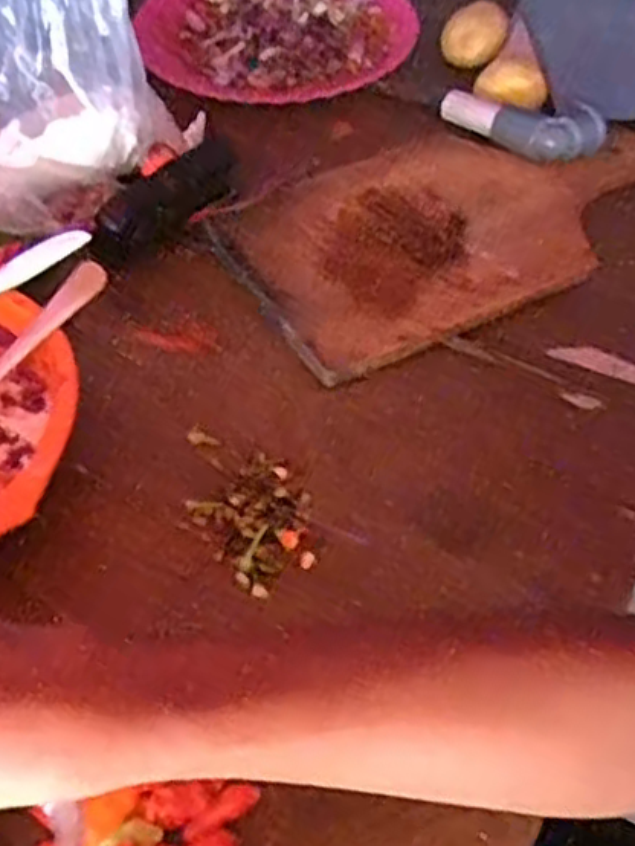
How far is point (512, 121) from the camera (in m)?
0.616
